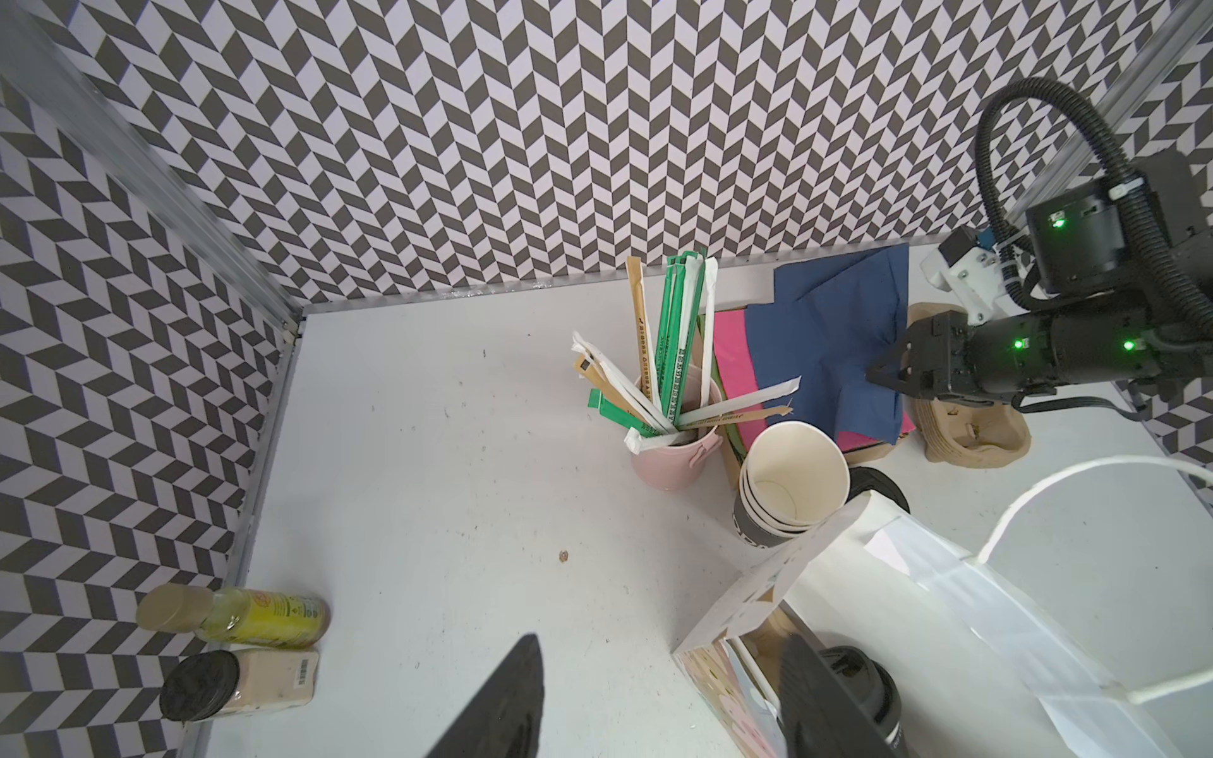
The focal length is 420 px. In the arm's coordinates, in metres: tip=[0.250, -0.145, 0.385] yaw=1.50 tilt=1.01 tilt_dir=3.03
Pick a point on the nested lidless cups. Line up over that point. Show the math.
Nested lidless cups: at (794, 484)
Where the gripper would land: (618, 674)
Error right in the image ≈ 0.171 m
Error up in the image ≈ 0.151 m
Image right, in the arm's axes = (cos(yaw), sin(yaw)) = (cos(1.50), sin(1.50)) = (0.071, 0.997)
Image up, in the arm's axes = (-sin(yaw), cos(yaw)) = (-0.997, 0.071)
Move = error right × image right + error up × image up = 0.171 × (0.071, 0.997) + 0.151 × (-0.997, 0.071) = (-0.138, 0.181) m
Goal = tip + move = (0.250, -0.145) + (-0.138, 0.181) = (0.112, 0.036) m
Distance to move = √((-0.138)² + 0.181²) = 0.228 m
Lined up already (within 0.02 m)? 0.228 ≥ 0.02, so no
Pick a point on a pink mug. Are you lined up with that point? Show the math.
Pink mug: at (671, 459)
Where the gripper would land: (618, 674)
Error right in the image ≈ 0.050 m
Error up in the image ≈ 0.177 m
Image right, in the arm's axes = (cos(yaw), sin(yaw)) = (cos(1.50), sin(1.50)) = (0.071, 0.997)
Image up, in the arm's axes = (-sin(yaw), cos(yaw)) = (-0.997, 0.071)
Move = error right × image right + error up × image up = 0.050 × (0.071, 0.997) + 0.177 × (-0.997, 0.071) = (-0.173, 0.062) m
Goal = tip + move = (0.250, -0.145) + (-0.173, 0.062) = (0.077, -0.083) m
Distance to move = √((-0.173)² + 0.062²) = 0.184 m
Lined up (within 0.02 m)? 0.184 ≥ 0.02, so no
